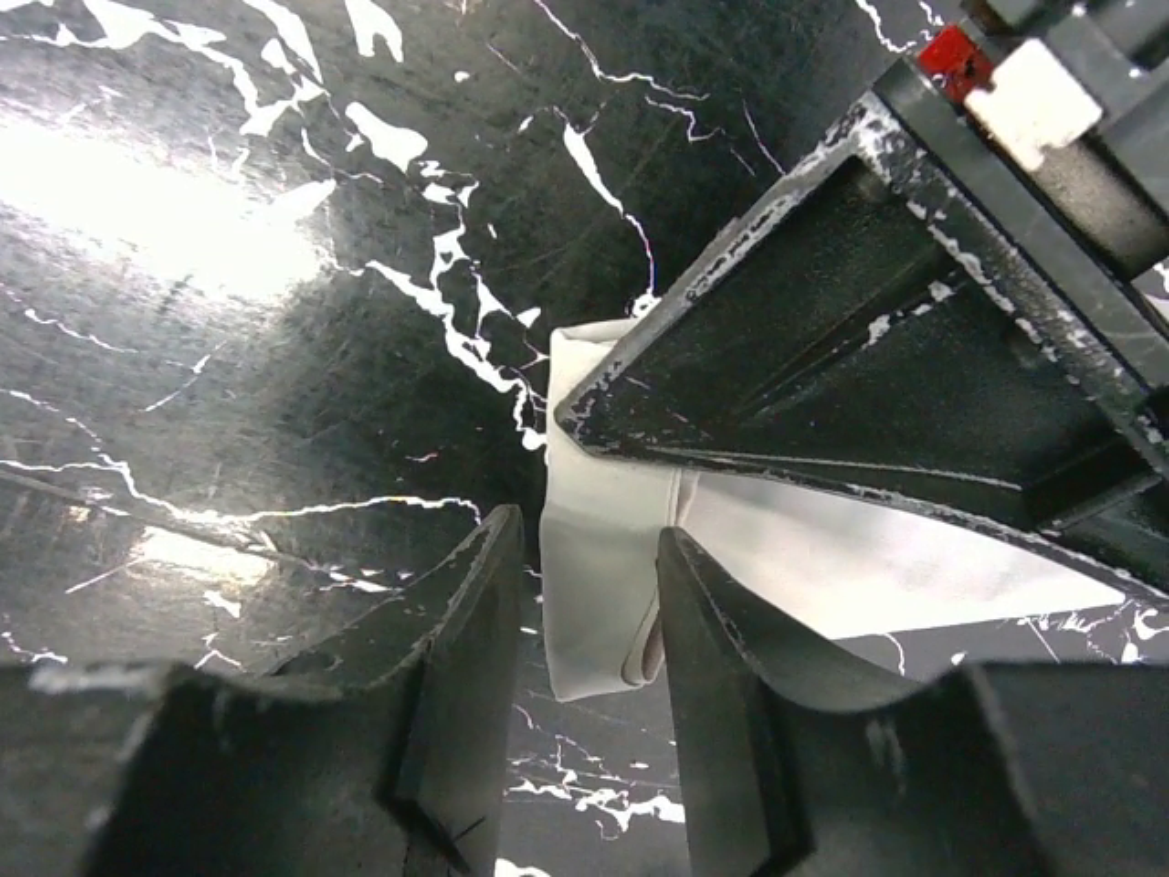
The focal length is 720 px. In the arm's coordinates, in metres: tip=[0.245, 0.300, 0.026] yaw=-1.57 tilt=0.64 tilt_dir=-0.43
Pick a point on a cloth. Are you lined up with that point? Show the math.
Cloth: pixel (853, 567)
Going straight down, the gripper lands at: (569, 519)
Gap right in the picture ~ 0.073 m
Gap up in the picture ~ -0.021 m
Picture right, in the arm's axes = (cos(yaw), sin(yaw)) = (cos(-1.57), sin(-1.57)) = (0.001, -1.000)
Picture up, in the arm's axes = (-sin(yaw), cos(yaw)) = (1.000, 0.001)
Move = gap right * picture right + gap up * picture up = 0.073 * (0.001, -1.000) + (-0.021) * (1.000, 0.001) = (-0.021, -0.073) m
Target = tip + move = (0.245, 0.300) + (-0.021, -0.073) = (0.224, 0.227) m
Length of the move = sqrt((-0.021)**2 + (-0.073)**2) = 0.076 m
Lined up (within 0.02 m)? 0.076 >= 0.02, so no
